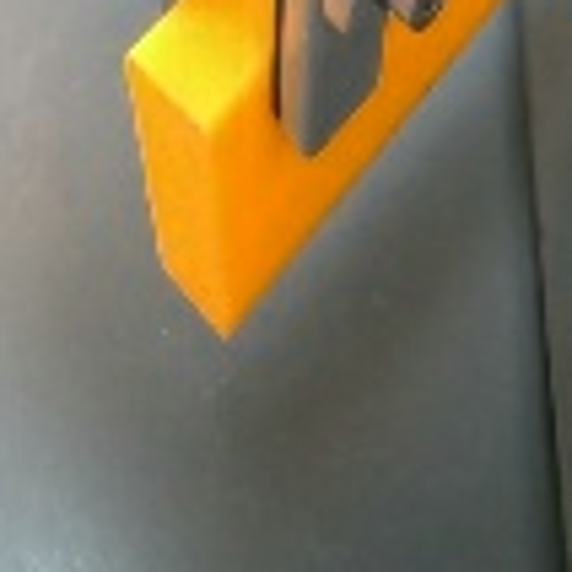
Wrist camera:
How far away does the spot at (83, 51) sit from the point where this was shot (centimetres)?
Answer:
Roughly 26.0 cm.
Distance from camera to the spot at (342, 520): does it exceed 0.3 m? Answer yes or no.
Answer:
No.
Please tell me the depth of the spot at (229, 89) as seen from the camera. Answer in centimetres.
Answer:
Roughly 14.2 cm.
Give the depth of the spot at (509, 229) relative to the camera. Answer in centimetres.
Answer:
Roughly 24.7 cm.
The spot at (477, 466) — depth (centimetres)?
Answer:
Roughly 22.1 cm.
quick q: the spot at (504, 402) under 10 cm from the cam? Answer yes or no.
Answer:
No.
